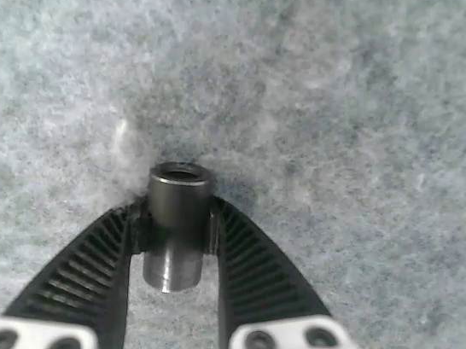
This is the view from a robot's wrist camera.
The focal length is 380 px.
Not the length, the width: how wide is the dark cylindrical metal sleeve at (180, 186) in mm? Answer: Best guess: 15 mm.
Camera-to-dark cylindrical metal sleeve at (180, 186) range in mm? Answer: Around 104 mm.
How much length does the dark cylindrical metal sleeve at (180, 186) have in mm? Answer: Approximately 37 mm.
